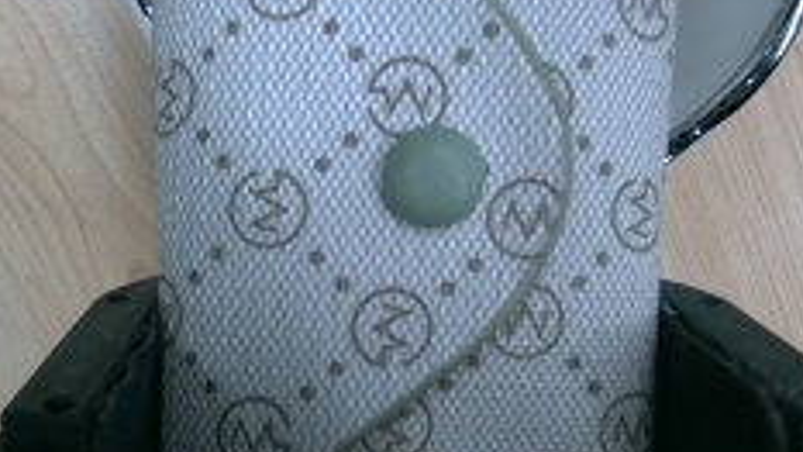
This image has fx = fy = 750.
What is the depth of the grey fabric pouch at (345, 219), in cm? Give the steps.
Actual size ≈ 5.3 cm
Endpoints: (163, 219), (656, 219)
Size in the image = 656 - 163 = 493 px
Depth = focal length × actual size / size in the image = 750 × 5.3 / 493 = 8.1 cm
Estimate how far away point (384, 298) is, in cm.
8.0
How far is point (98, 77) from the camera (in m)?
0.200
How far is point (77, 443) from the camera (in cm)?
6.6
